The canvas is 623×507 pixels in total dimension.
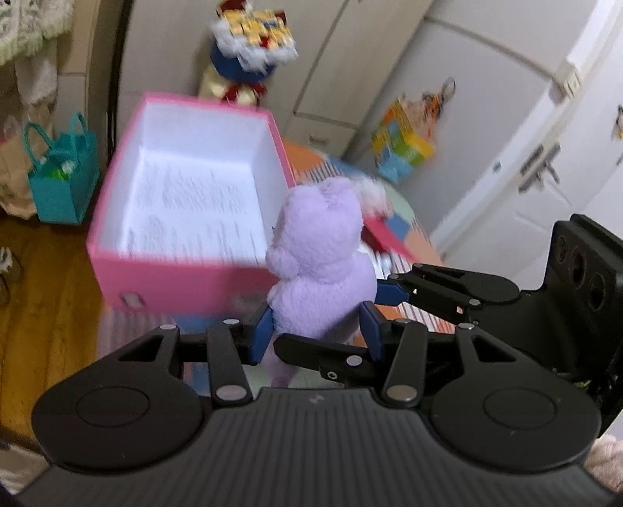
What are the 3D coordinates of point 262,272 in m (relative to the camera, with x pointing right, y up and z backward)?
(-0.044, -0.027, -0.244)

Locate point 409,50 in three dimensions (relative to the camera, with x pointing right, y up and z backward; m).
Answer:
(0.414, 0.826, -1.022)

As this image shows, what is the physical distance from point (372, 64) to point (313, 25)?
12.61 inches

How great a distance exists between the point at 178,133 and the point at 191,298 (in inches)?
11.07

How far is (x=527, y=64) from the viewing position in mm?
564

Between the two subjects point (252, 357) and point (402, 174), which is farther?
point (402, 174)

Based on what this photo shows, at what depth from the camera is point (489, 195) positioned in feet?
2.686

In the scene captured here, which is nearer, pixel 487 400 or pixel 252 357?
pixel 487 400

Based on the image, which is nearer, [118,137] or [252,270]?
[252,270]

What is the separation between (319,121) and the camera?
1.194m

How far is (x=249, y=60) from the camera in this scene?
2.046 ft

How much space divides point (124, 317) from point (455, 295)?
0.311 meters

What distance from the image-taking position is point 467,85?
0.783 metres

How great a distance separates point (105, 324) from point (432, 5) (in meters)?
1.476

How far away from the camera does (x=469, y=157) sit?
0.795m

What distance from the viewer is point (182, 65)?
78.6cm

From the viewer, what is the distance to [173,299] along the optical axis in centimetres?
24.5
